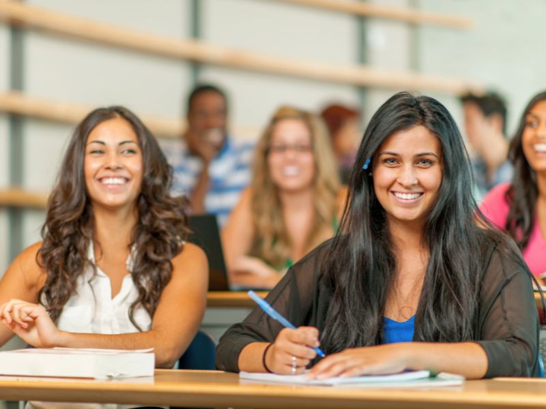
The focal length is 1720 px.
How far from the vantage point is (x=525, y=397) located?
8.39 ft

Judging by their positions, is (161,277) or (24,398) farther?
(161,277)

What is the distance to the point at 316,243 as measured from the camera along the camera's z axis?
7.30m

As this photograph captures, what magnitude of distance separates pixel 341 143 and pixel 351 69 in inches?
37.5

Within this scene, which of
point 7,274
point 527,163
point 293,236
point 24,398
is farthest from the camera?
point 293,236

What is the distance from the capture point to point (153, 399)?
2.90 metres

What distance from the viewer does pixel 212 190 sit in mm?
9606

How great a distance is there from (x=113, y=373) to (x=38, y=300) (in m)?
1.67

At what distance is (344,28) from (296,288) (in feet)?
26.6

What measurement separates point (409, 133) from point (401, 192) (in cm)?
14

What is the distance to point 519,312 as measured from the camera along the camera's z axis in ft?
11.3

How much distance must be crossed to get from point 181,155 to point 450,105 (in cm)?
253

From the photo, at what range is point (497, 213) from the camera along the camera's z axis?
615 cm

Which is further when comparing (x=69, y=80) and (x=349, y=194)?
(x=69, y=80)

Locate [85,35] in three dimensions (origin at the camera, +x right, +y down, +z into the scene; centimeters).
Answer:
(-104, -94, 953)

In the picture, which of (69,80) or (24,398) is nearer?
(24,398)

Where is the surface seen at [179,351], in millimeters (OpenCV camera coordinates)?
(-238, 372, 4348)

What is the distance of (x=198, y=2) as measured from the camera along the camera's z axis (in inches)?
430

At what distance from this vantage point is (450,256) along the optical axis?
3754 millimetres

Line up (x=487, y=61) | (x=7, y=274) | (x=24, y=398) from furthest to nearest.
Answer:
(x=487, y=61) → (x=7, y=274) → (x=24, y=398)

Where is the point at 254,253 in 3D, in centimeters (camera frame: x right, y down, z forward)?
(-8, 21, 752)

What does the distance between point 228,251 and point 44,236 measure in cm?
285

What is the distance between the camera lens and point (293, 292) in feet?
12.9
